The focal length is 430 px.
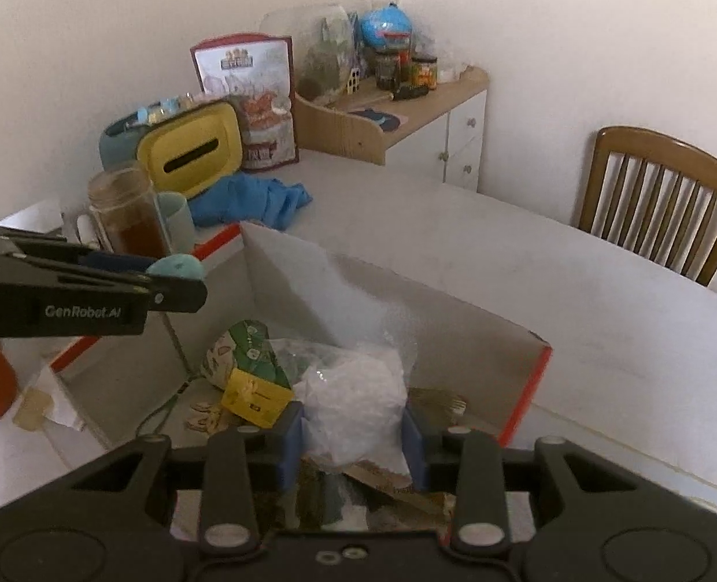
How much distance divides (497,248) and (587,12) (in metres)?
0.803

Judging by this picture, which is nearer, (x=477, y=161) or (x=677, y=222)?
(x=677, y=222)

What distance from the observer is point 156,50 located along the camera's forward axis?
612 mm

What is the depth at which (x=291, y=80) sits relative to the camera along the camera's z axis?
598 millimetres

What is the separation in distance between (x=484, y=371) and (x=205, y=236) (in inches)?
16.02

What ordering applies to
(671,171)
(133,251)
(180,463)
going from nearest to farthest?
(180,463), (133,251), (671,171)

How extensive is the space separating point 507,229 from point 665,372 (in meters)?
0.272

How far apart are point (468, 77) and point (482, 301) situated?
84.0 cm

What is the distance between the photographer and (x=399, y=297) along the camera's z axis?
12.14 inches

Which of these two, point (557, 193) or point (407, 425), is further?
point (557, 193)

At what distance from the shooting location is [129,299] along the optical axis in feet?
0.479

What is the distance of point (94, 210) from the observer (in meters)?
0.309

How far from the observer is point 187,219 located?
1.573ft

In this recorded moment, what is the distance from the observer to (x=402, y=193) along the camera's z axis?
24.05 inches

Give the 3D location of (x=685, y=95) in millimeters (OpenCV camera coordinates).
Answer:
(804, -495, 747)

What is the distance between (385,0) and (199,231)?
3.036 feet

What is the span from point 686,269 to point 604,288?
0.762 m

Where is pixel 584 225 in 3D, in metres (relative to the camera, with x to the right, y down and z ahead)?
(0.607, -0.182, 1.032)

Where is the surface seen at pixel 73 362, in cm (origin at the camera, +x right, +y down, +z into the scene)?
(-20.5, 4.9, 25.7)

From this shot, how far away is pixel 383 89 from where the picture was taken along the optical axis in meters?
0.946

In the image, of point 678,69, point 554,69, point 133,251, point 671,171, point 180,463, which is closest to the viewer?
point 180,463

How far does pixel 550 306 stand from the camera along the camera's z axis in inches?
16.83

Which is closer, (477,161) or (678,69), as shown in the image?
(678,69)
